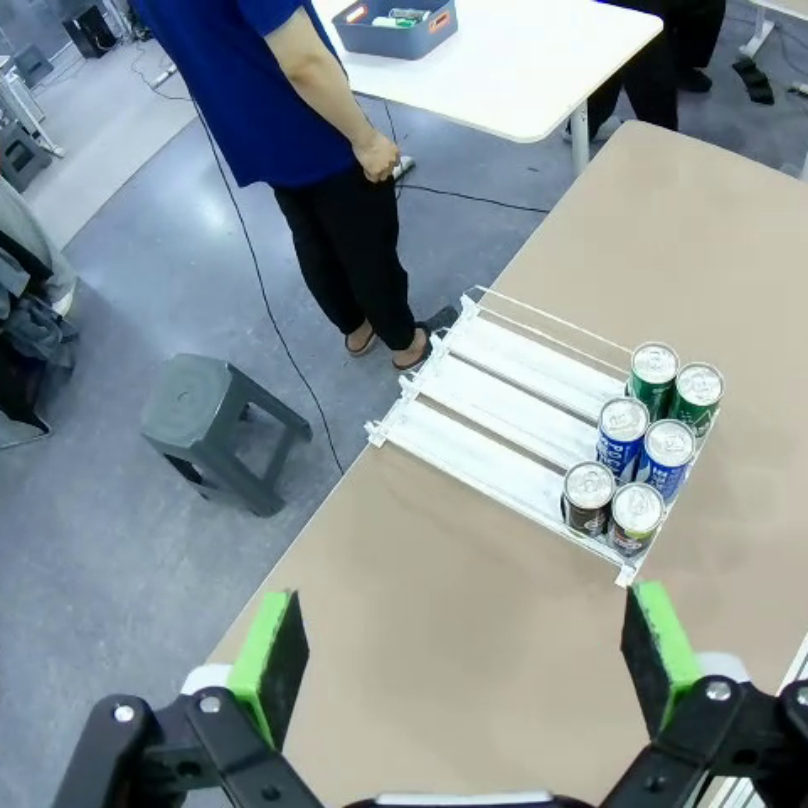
**From the camera's view, to catch the grey stool at (202,396) before it topples sideways into the dark can at (588,480), put the support on its left or right side?**
right

**Should a person facing the camera turn left to look at the grey stool at (202,396)?**
no

**Which statement about distance from the camera is false: the dark can at (588,480) is nearer or the grey stool at (202,396) is nearer?**
the grey stool is nearer

**If a depth map placed the grey stool at (202,396) at the distance where the dark can at (588,480) really is, would the mapped distance for the grey stool at (202,396) be too high or too low?**
too low

**If a gripper carried one of them right in front of its camera, which would leave more of the scene visible, the dark can at (588,480) or the grey stool at (202,396)?**
the dark can

